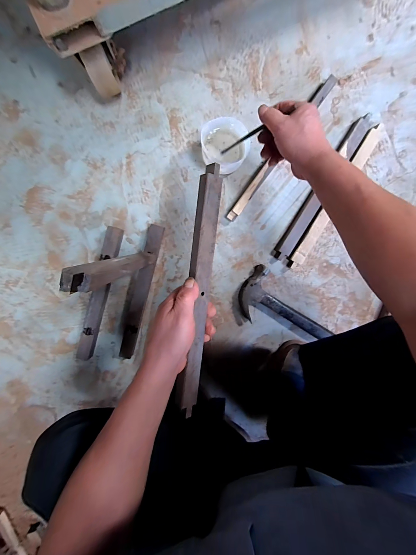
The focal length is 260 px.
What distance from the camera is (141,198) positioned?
58.9 centimetres

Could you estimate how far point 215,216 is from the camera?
36.2 centimetres

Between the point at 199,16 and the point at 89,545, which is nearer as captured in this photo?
the point at 89,545

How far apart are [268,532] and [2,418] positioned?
2.473 feet

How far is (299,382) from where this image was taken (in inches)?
22.43

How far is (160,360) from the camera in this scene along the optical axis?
1.000 ft

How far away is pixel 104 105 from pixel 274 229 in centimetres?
46.5

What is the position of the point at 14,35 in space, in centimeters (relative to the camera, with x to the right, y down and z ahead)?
(-40.4, -50.6, 53.3)

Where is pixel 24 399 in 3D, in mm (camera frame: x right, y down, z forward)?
(-467, 312, 651)

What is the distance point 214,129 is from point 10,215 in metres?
0.496

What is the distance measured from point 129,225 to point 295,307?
0.447m

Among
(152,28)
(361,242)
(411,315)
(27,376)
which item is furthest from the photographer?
(27,376)

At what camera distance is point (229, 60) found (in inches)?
21.59

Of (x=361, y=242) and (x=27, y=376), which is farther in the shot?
(x=27, y=376)

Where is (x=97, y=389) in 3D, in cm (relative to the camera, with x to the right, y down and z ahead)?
(-28.3, 28.6, 65.2)

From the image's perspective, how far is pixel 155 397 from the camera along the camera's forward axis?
304 mm

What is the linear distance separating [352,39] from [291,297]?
573 mm

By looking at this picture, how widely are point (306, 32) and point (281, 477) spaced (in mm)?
812

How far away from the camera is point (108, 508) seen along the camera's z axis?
0.280 metres

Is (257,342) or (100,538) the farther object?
(257,342)

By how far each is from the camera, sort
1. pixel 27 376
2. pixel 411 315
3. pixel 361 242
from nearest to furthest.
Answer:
1. pixel 411 315
2. pixel 361 242
3. pixel 27 376

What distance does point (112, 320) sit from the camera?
0.632 m

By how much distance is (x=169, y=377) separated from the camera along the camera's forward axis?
0.314 meters
